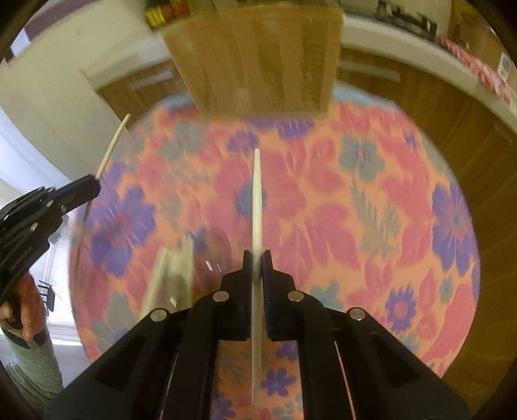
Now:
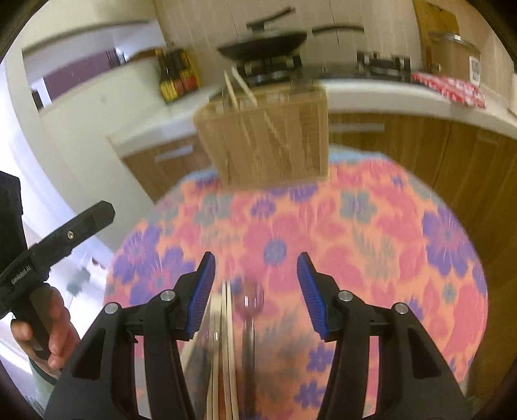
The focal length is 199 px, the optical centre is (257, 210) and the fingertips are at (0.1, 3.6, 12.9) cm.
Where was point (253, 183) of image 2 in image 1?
[234, 112]
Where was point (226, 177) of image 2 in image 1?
[202, 104]
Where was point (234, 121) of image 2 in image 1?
[213, 34]
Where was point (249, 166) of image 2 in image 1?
[230, 92]
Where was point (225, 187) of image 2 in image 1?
[200, 115]
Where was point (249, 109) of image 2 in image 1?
[235, 19]
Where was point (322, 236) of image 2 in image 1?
[314, 187]
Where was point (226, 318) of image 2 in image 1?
[186, 280]
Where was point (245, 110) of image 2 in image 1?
[229, 21]
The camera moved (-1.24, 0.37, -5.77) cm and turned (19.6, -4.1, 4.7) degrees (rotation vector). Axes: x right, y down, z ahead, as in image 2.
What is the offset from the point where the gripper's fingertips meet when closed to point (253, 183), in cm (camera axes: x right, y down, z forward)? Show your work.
Same point in image 1: (234, 112)
Lens distortion: small
Corrected for the turn = (234, 112) rotated by (-19.6, 4.1, -4.7) degrees = (245, 189)
Parallax in x = 245 − 253 = -8 px, too small to triangulate
Estimated depth ≈ 32.4 cm
Right of the camera = (x − centre x) × depth / focal length = (253 − 257) × 32.4 / 199 = -0.7 cm
Down from the camera = (y − centre y) × depth / focal length = (183 − 210) × 32.4 / 199 = -4.4 cm
From the fingertips = (right, down, depth) − fingertips = (-0.7, -4.4, 32.4) − (0.1, 3.6, 12.9) = (-0.8, -8.0, 19.5) cm
Between the fingers? no
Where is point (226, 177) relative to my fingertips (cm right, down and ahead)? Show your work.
Same point in image 1: (202, 104)
Lens distortion: too large to triangulate
Estimated depth ≈ 32.7 cm
Right of the camera = (x − centre x) × depth / focal length = (226 − 257) × 32.7 / 199 = -5.1 cm
Down from the camera = (y − centre y) × depth / focal length = (177 − 210) × 32.7 / 199 = -5.4 cm
From the fingertips = (right, down, depth) − fingertips = (-5.1, -5.4, 32.7) − (0.1, 3.6, 12.9) = (-5.2, -9.0, 19.8) cm
Between the fingers? no
